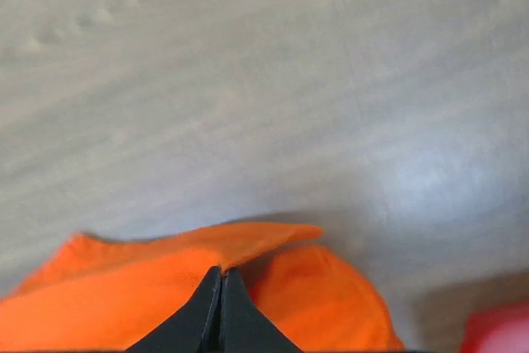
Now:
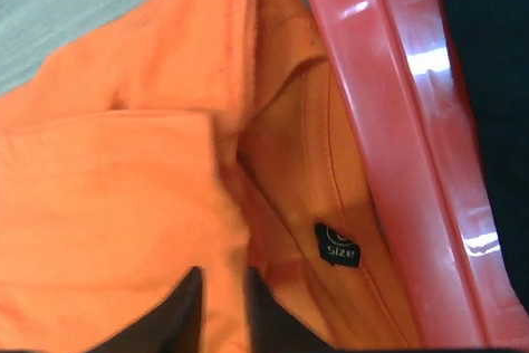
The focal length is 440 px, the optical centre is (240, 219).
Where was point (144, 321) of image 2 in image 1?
on the gripper
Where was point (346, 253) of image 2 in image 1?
out of view
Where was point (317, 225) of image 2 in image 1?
out of view
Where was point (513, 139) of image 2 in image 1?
out of view
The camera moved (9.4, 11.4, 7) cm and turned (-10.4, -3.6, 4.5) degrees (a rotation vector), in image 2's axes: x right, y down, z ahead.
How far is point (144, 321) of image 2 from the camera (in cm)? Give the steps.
Match in image 1: it moves with the camera, so can't triangulate
Estimated depth ~ 9.8 cm
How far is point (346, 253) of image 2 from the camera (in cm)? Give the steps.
Match in image 1: out of view, so can't triangulate
Estimated depth ~ 16.5 cm
